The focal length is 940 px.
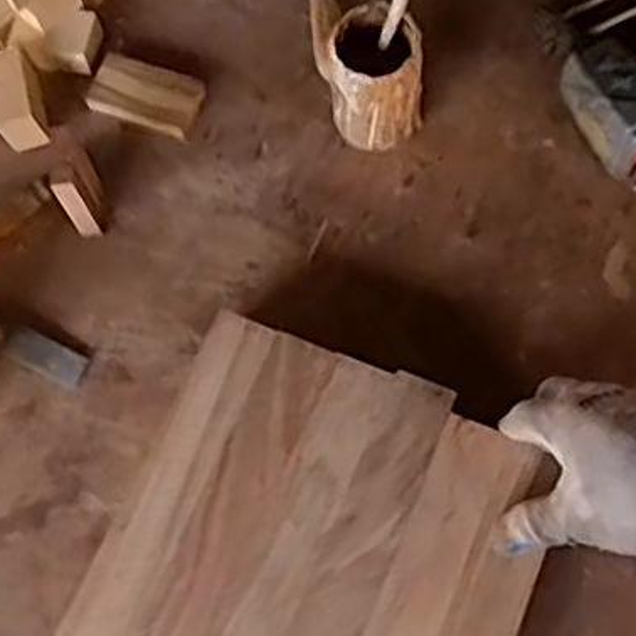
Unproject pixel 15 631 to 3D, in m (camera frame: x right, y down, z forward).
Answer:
(-0.198, 0.206, 0.622)

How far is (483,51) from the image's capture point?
0.746m

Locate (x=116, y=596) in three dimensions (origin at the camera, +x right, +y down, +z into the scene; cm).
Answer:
(-12.3, 17.1, 58.0)

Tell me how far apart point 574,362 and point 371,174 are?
0.206m

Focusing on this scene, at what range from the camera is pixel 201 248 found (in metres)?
0.701

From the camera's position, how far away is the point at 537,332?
2.179 feet

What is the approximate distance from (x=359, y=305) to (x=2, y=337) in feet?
0.842

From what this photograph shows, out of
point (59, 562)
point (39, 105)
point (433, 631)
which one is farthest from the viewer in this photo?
point (39, 105)

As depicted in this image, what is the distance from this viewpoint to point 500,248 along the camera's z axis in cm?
69.3

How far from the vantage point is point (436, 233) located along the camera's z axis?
27.37 inches

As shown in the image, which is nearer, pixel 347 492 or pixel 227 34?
pixel 347 492

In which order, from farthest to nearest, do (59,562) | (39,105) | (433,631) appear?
1. (39,105)
2. (59,562)
3. (433,631)

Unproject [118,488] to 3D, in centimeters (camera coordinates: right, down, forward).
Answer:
(-13.6, 11.7, 64.6)

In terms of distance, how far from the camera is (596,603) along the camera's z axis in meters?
0.597

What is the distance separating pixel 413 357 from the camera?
670 millimetres

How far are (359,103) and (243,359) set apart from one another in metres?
0.199

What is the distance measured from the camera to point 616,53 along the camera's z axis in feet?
2.215

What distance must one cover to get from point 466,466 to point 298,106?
316 mm

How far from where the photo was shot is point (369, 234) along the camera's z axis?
69.7 cm

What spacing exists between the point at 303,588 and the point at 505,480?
0.142 m

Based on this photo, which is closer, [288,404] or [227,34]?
[288,404]

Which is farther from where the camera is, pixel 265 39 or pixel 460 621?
pixel 265 39

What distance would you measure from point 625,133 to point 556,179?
7.0 cm
